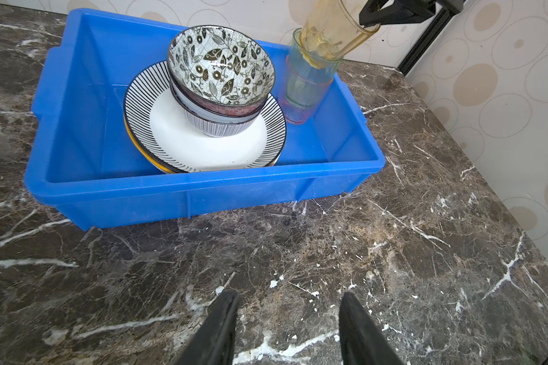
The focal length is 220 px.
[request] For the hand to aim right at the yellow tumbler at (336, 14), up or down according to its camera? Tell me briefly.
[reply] Looks like up.
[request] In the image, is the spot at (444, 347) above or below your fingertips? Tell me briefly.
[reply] In the image, the spot at (444, 347) is below the fingertips.
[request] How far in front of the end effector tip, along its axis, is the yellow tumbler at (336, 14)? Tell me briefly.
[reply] Approx. 27.3 centimeters.
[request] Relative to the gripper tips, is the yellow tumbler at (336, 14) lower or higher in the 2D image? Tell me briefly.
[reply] The yellow tumbler at (336, 14) is higher in the 2D image.
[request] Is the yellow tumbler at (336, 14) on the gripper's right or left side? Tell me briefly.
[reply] My answer: right.
